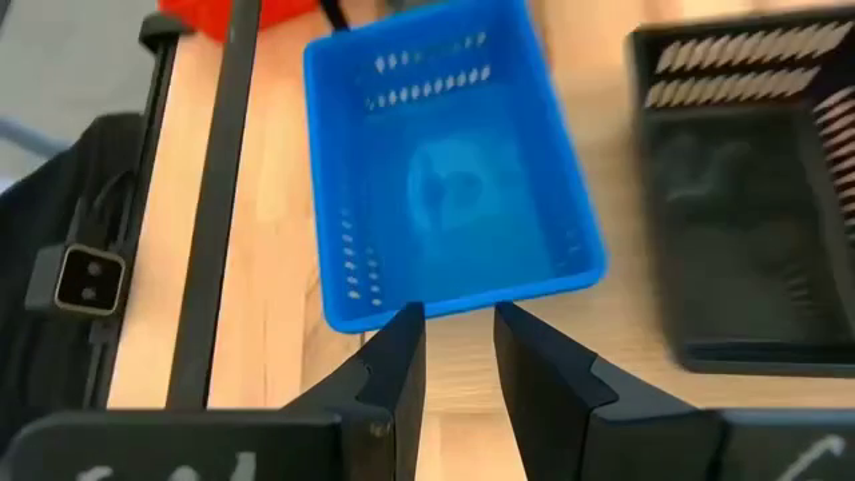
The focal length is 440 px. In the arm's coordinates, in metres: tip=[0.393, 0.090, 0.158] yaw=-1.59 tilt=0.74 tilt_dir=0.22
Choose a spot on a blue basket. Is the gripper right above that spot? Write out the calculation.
Blue basket: at (456, 215)
Going straight down, the gripper lands at: (495, 359)
Offset right in the image ≈ -0.018 m
Offset up in the image ≈ 0.080 m
Image right, in the arm's axes = (cos(yaw), sin(yaw)) = (cos(-1.59), sin(-1.59)) = (-0.019, -1.000)
Image up, in the arm's axes = (-sin(yaw), cos(yaw)) = (1.000, -0.019)
Move = offset right · image right + offset up · image up = -0.018 · (-0.019, -1.000) + 0.080 · (1.000, -0.019) = (0.080, 0.016) m
Target = tip + move = (0.393, 0.090) + (0.080, 0.016) = (0.473, 0.106) m
Length of the move = √(0.080² + 0.016²) = 0.082 m
Lined up (within 0.02 m)? 0.082 ≥ 0.02, so no
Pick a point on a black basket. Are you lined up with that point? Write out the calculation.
Black basket: at (746, 79)
Going straight down, the gripper lands at: (495, 359)
Offset right in the image ≈ 0.134 m
Offset up in the image ≈ 0.134 m
Image right, in the arm's axes = (cos(yaw), sin(yaw)) = (cos(-1.59), sin(-1.59)) = (-0.019, -1.000)
Image up, in the arm's axes = (-sin(yaw), cos(yaw)) = (1.000, -0.019)
Move = offset right · image right + offset up · image up = 0.134 · (-0.019, -1.000) + 0.134 · (1.000, -0.019) = (0.131, -0.137) m
Target = tip + move = (0.393, 0.090) + (0.131, -0.137) = (0.524, -0.047) m
Length of the move = √(0.131² + (-0.137)²) = 0.190 m
Lined up (within 0.02 m)? 0.190 ≥ 0.02, so no
